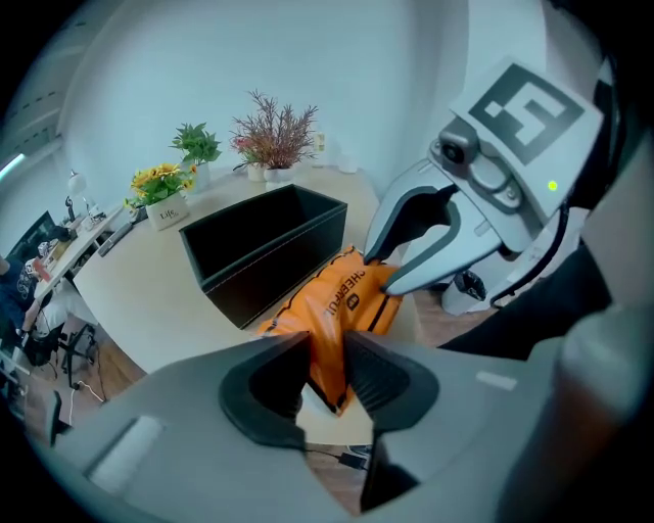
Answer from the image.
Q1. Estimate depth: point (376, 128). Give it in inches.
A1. 25.9

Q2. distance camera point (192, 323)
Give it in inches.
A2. 6.8

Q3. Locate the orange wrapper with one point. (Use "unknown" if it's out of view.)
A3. (338, 306)

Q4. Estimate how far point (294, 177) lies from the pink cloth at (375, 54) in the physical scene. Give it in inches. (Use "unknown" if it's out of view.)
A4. unknown

